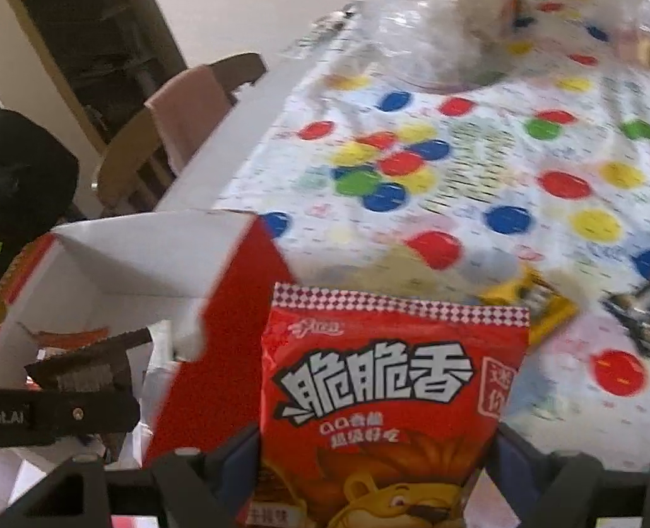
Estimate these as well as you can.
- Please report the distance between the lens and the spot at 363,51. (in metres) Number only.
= 0.705
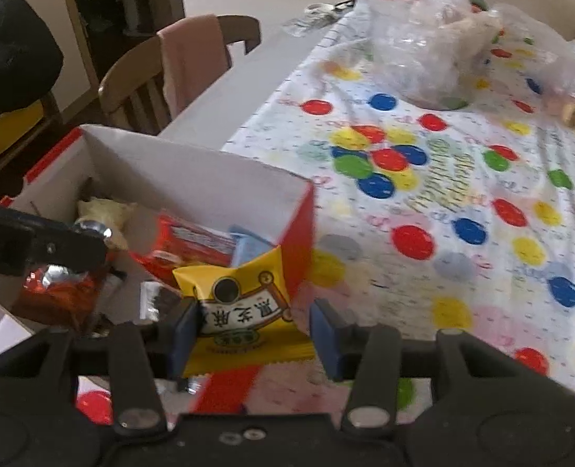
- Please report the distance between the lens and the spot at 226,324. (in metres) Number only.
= 0.136
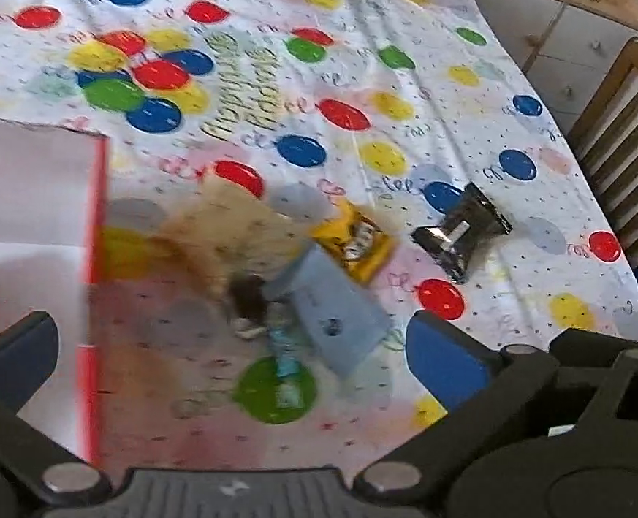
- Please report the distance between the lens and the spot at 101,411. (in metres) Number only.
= 0.286
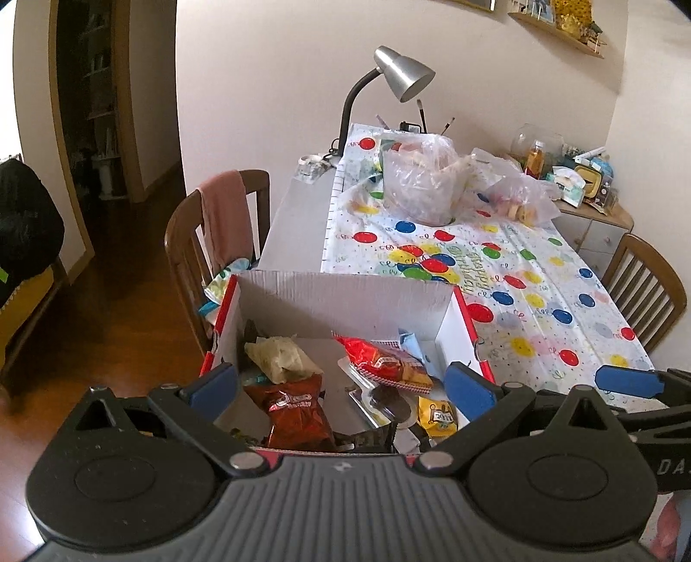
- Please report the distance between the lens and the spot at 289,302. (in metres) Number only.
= 0.397
